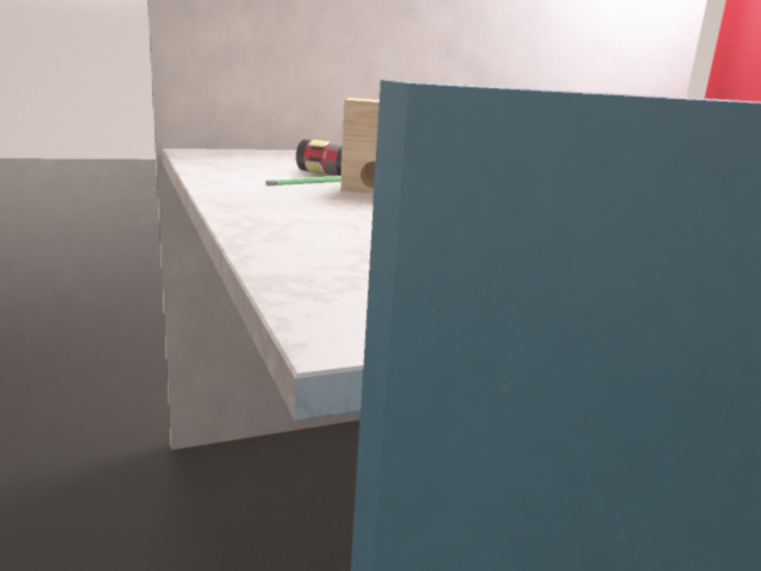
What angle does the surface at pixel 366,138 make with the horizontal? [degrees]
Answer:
90°
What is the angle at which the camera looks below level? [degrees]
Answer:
19°
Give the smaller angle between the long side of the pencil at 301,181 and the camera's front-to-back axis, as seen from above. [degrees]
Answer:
53°
